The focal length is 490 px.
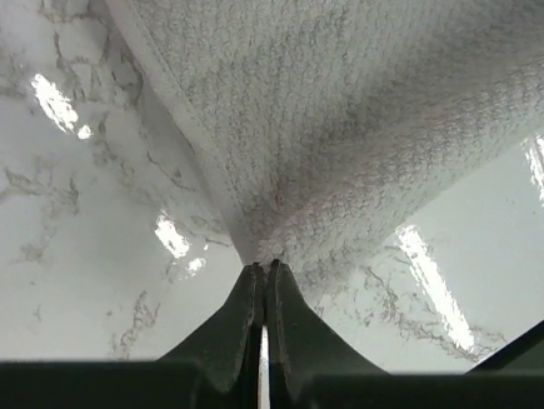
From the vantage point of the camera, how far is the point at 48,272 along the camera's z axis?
195mm

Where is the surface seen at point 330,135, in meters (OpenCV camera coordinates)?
(0.021, -0.024, 0.173)

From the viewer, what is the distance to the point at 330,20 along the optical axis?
0.563 feet

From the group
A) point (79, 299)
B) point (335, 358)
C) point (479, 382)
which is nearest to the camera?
point (479, 382)

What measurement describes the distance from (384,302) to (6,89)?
19.1 centimetres

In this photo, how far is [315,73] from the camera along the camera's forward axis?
173mm

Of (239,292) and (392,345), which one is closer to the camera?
(239,292)

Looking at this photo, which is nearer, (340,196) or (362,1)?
(340,196)

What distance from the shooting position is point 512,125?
6.10 inches

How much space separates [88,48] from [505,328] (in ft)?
0.854

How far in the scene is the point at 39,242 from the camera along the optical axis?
0.190 metres

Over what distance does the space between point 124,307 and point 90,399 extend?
7.40 inches

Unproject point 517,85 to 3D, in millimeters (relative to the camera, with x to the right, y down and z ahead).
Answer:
(77, -38, 154)

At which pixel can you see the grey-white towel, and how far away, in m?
(364,85), 0.176 m

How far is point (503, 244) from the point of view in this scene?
25.5cm

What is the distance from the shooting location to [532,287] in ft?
0.897

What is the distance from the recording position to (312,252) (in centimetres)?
15.1

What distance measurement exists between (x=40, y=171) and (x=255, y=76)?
8.6cm
